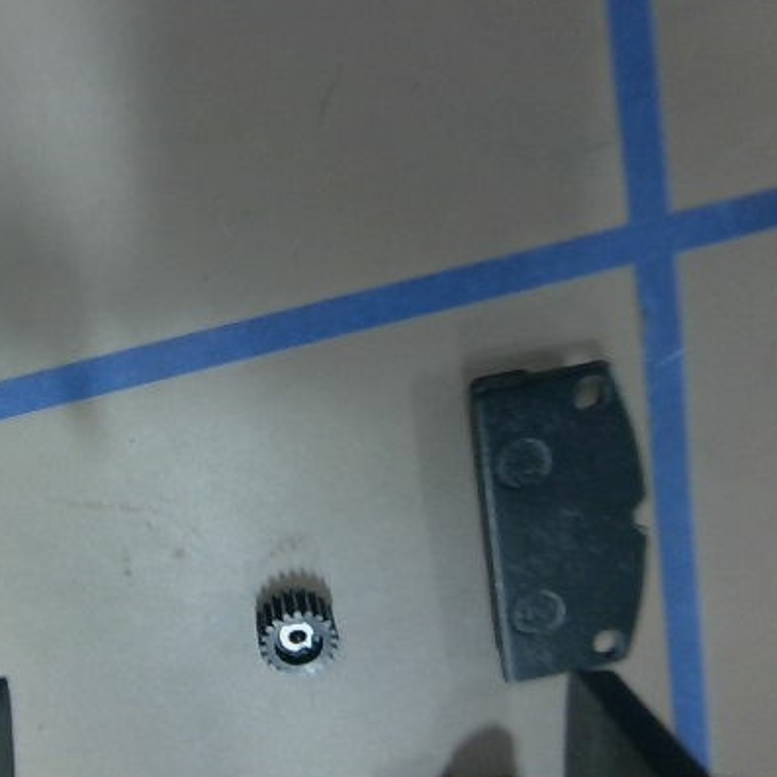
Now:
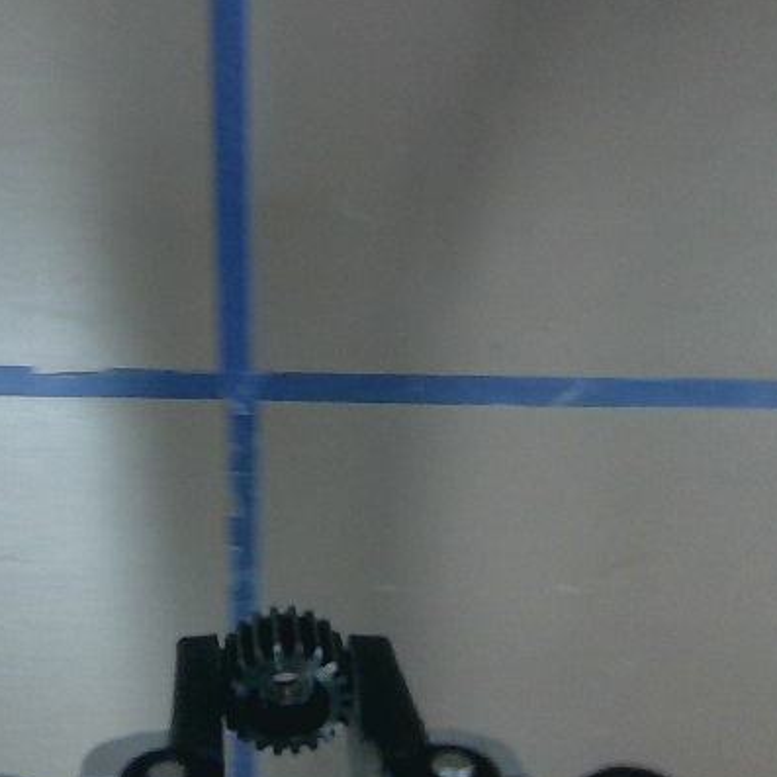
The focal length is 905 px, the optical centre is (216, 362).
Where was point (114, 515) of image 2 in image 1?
out of view
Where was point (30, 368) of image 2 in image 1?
out of view
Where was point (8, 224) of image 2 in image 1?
out of view
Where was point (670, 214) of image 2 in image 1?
out of view
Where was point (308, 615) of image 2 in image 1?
moved
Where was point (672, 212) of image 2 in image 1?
out of view
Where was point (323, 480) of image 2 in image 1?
out of view
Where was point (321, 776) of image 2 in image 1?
out of view
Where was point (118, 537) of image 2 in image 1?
out of view
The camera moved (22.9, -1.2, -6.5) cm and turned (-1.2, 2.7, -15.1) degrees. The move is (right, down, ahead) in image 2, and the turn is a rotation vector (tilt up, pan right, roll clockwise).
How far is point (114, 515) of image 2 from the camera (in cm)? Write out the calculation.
Same point in image 1: out of view, so can't triangulate
Depth by eye ~ 31.9 cm
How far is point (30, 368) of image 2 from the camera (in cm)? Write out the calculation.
Same point in image 1: out of view, so can't triangulate
Depth by eye ~ 29.9 cm
